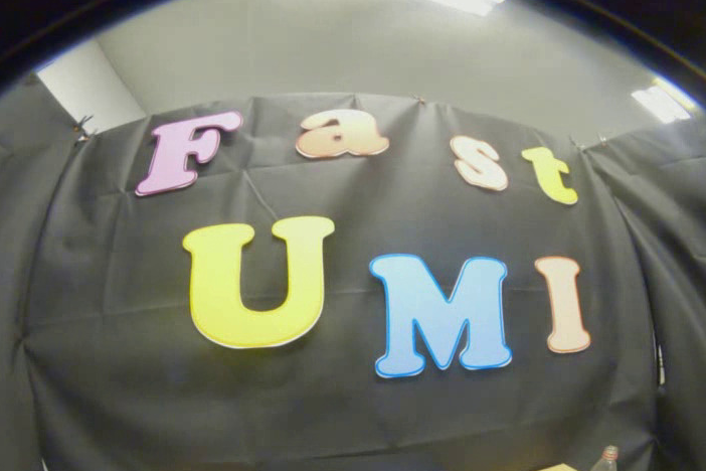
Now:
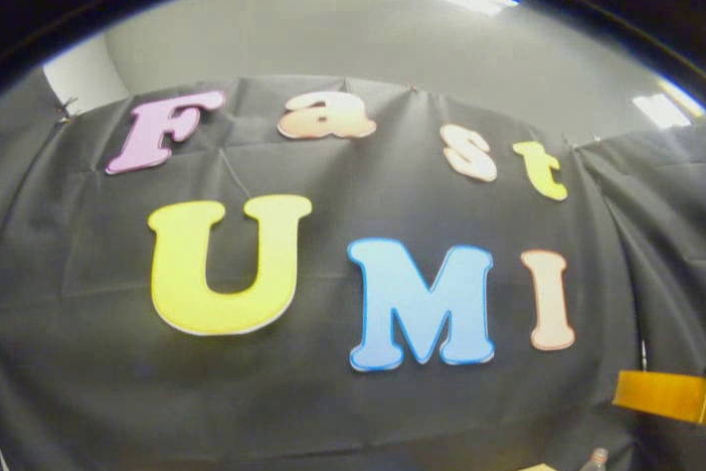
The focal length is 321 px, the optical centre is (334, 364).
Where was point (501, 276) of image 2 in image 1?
[515, 283]
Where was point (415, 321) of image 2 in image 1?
[435, 330]
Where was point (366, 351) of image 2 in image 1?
[390, 360]
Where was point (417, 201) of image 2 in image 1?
[433, 215]
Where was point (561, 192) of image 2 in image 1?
[572, 197]
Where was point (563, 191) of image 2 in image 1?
[573, 195]
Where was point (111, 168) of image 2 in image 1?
[140, 190]
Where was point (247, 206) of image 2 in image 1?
[275, 228]
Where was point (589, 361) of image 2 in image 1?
[606, 362]
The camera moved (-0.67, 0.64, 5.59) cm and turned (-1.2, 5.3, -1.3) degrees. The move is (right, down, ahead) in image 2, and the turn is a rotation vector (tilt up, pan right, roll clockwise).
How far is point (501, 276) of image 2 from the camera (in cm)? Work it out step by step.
Same point in image 1: (515, 283)
Lens distortion: too large to triangulate
Depth by eye ≈ 70.5 cm
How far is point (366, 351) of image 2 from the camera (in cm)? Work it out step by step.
Same point in image 1: (390, 360)
Lens distortion: small
Corrected for the turn = (390, 360) rotated by (1.2, -5.3, 1.3) degrees = (360, 354)
Disparity in x = 360 - 366 = -6 px, too small to triangulate
Depth by eye ≈ 67.4 cm
